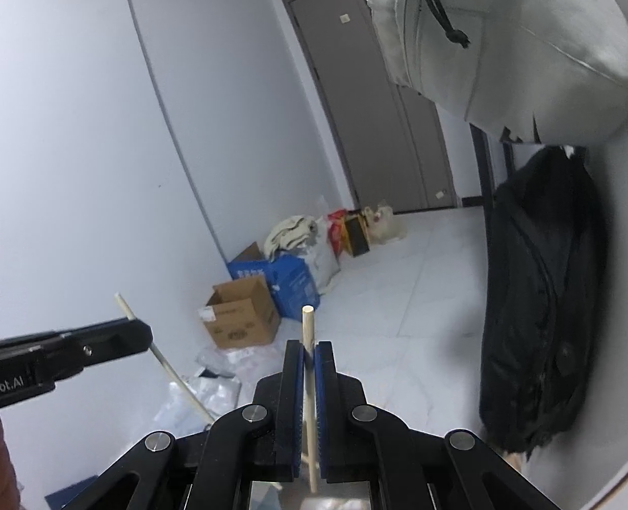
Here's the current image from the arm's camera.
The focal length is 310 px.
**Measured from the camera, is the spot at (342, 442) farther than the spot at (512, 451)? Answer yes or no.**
No

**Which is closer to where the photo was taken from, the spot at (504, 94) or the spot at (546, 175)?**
The spot at (504, 94)

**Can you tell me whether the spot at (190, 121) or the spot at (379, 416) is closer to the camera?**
The spot at (379, 416)

